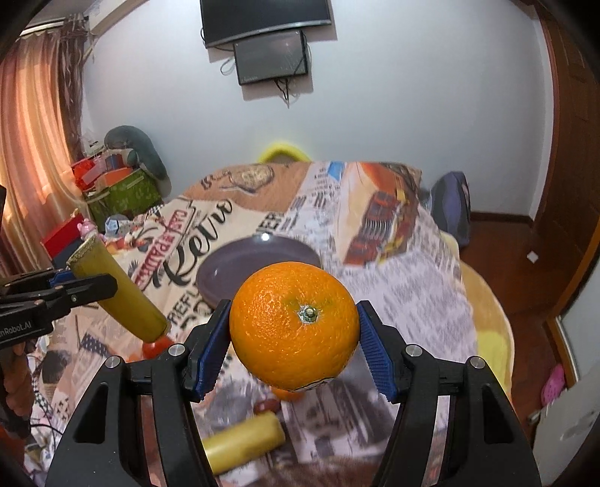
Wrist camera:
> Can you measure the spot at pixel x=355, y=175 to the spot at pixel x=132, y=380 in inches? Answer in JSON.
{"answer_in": 23.4}
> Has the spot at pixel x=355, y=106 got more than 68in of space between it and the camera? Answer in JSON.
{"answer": false}
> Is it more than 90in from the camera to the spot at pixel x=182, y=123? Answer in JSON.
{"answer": false}
